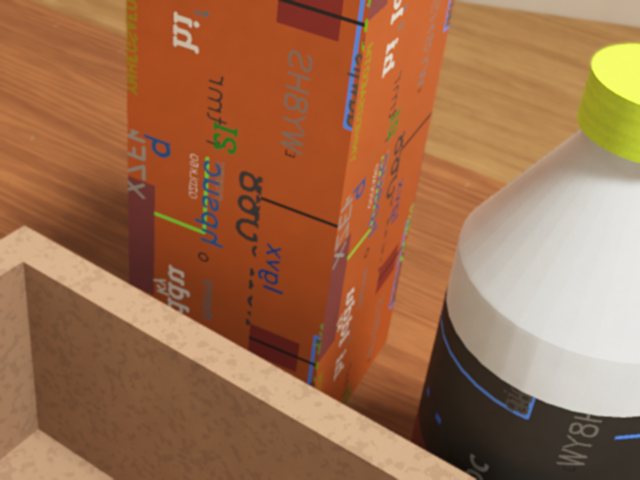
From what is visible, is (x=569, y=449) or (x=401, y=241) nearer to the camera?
(x=569, y=449)

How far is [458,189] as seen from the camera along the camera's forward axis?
48.6 centimetres

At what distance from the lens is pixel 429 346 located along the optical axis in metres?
0.40

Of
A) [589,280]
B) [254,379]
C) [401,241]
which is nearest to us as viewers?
[589,280]

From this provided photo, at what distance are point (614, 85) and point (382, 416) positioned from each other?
183 millimetres

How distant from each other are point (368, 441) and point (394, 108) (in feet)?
0.31

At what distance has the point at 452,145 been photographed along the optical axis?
2.00 m

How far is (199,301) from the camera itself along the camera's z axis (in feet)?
1.05

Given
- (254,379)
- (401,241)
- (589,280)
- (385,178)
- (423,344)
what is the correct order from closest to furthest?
(589,280) → (254,379) → (385,178) → (401,241) → (423,344)

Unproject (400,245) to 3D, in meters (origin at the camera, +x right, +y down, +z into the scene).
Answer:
(0.028, 0.002, 0.360)

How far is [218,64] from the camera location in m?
0.27

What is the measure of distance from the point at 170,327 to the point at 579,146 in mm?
121

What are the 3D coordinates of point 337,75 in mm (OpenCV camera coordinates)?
(4, -41, 255)

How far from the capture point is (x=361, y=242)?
1.015 feet

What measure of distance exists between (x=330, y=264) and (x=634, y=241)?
9.3 centimetres

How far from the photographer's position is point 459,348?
9.92 inches

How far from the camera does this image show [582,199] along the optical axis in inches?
8.89

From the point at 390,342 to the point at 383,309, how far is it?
0.03 m

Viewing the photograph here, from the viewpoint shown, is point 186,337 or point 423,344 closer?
point 186,337

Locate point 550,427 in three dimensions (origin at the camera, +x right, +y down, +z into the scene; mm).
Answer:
(54, 44, 241)

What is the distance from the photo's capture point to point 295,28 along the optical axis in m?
0.25

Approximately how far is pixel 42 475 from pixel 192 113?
130 millimetres
